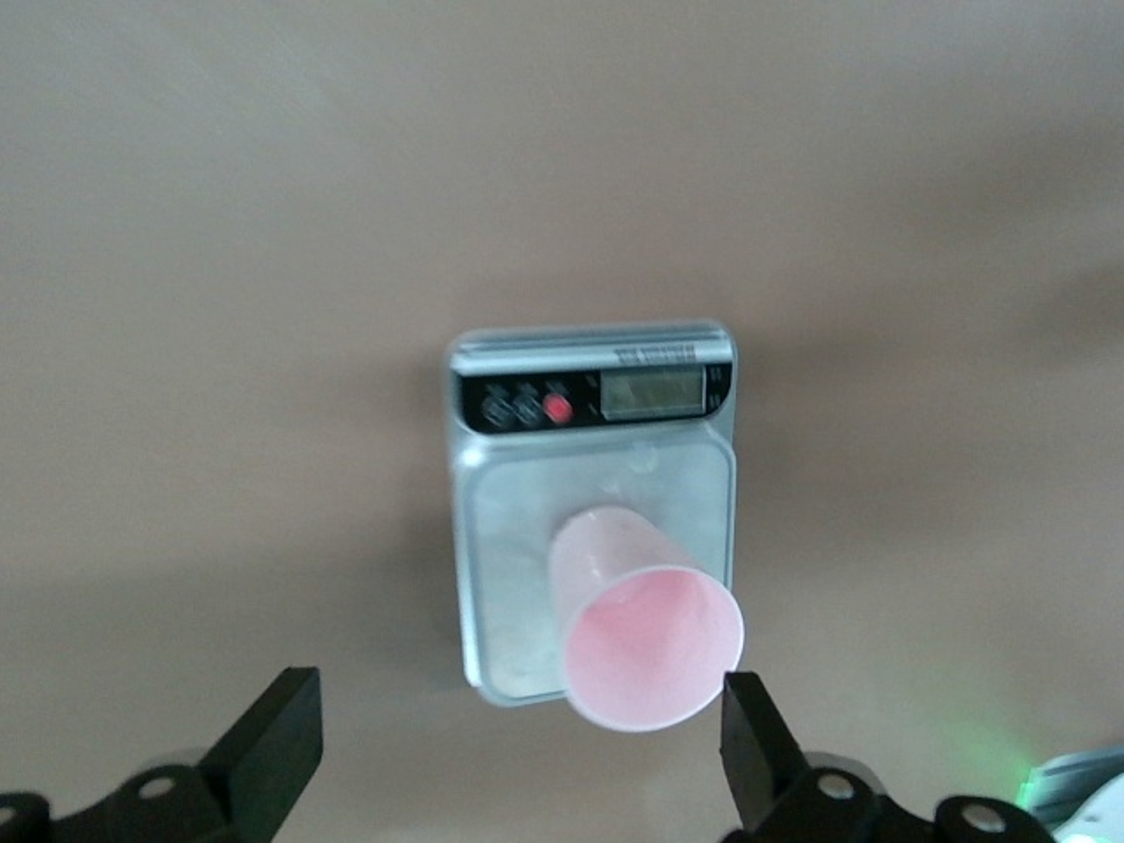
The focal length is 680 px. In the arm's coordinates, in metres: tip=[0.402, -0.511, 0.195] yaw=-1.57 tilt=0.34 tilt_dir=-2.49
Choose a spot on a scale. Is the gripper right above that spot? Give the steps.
Scale: pixel (571, 420)
Where the gripper would land: (467, 434)
Gap right in the image ≈ 0.051 m
Gap up in the image ≈ 0.003 m
Image right, in the arm's axes = (cos(yaw), sin(yaw)) = (cos(-1.57), sin(-1.57)) = (0.001, -1.000)
Image up, in the arm's axes = (-sin(yaw), cos(yaw)) = (1.000, 0.001)
Move = gap right × image right + gap up × image up = 0.051 × (0.001, -1.000) + 0.003 × (1.000, 0.001) = (0.003, -0.051) m
Target = tip + move = (0.402, -0.511) + (0.003, -0.051) = (0.405, -0.562) m
Distance to move = √(0.003² + (-0.051)²) = 0.051 m
Lined up (within 0.02 m)? 0.051 ≥ 0.02, so no
